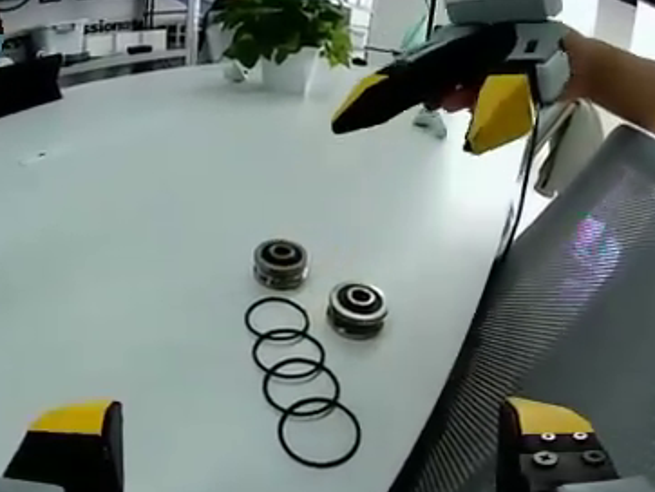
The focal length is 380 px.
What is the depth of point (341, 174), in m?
0.492
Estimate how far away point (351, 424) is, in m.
0.191
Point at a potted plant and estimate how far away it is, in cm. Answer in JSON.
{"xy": [284, 28], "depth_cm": 81.4}
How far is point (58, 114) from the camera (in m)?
0.647
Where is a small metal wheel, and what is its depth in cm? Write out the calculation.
Location: (357, 306)
Edge pixels: (328, 311), (386, 311)
Size in the image = 386 - 328 = 58 px
True size ≈ 3.9 cm
Depth = focal length · true size / size in the image = 380 · 3.9 / 58 = 25.6 cm
